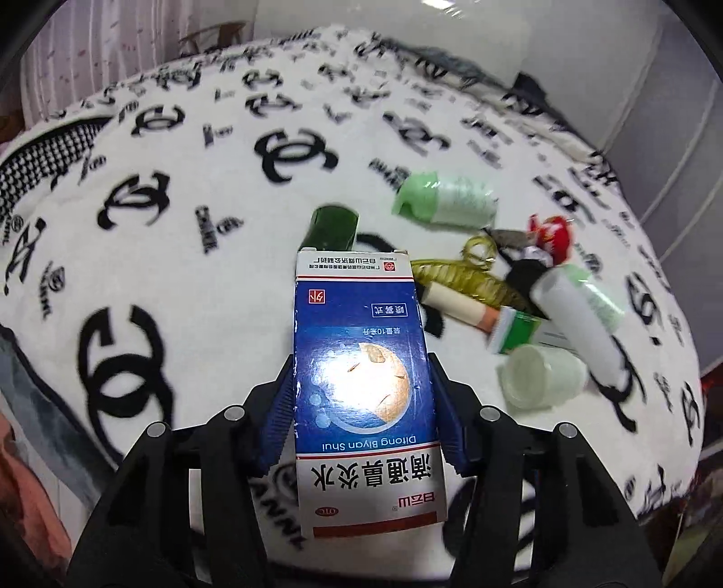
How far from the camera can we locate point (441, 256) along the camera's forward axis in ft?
0.731

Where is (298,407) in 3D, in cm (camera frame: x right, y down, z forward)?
(-2.2, 3.7, 8.4)

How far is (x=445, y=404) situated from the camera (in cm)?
8.3

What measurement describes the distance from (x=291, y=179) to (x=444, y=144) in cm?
22.9

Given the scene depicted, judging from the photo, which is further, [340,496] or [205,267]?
[205,267]

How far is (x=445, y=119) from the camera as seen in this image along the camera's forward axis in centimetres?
40.5

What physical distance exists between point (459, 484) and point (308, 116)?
1.477 feet

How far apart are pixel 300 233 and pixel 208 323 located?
9.9 cm

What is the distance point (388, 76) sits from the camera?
587mm

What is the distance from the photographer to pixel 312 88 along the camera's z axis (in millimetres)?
435

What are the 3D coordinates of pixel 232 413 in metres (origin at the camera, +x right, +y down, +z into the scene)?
(-0.040, 0.036, 0.073)

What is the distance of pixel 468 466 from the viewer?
0.060m

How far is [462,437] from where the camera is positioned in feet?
0.222

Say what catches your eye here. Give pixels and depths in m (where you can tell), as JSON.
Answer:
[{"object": "yellow hair clip", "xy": [456, 271], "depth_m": 0.196}, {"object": "dark green cap", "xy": [332, 225], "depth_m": 0.198}, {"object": "pale green bottle", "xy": [448, 203], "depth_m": 0.225}, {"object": "white tube", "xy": [583, 312], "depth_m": 0.153}, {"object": "clear cup", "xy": [542, 374]}]

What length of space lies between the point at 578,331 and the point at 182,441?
230mm

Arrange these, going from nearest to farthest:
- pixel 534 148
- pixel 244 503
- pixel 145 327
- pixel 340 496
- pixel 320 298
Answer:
1. pixel 244 503
2. pixel 340 496
3. pixel 320 298
4. pixel 145 327
5. pixel 534 148

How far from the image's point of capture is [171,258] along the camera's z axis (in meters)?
0.178

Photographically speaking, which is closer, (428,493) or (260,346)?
(428,493)
